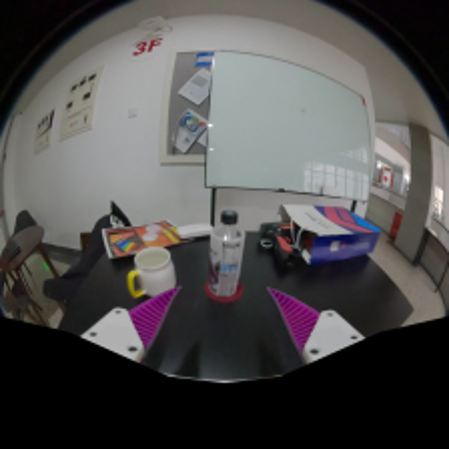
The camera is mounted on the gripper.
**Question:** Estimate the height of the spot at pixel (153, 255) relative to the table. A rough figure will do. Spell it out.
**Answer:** Seventy-two millimetres.

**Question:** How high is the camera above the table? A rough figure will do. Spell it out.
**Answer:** Two hundred ninety-eight millimetres.

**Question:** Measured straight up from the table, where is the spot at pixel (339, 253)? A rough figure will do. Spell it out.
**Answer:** Twenty-seven millimetres.

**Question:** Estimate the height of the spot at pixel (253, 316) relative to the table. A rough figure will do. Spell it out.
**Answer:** Zero millimetres.

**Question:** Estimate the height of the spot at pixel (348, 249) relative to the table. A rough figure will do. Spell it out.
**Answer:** Thirty-six millimetres.

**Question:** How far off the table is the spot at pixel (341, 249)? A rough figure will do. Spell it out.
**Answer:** Forty millimetres.

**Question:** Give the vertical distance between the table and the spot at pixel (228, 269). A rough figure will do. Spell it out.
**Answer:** Ninety millimetres.

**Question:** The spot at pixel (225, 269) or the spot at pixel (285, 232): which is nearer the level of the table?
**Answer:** The spot at pixel (285, 232).

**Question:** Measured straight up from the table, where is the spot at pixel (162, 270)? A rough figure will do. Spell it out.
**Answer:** Seventy-three millimetres.

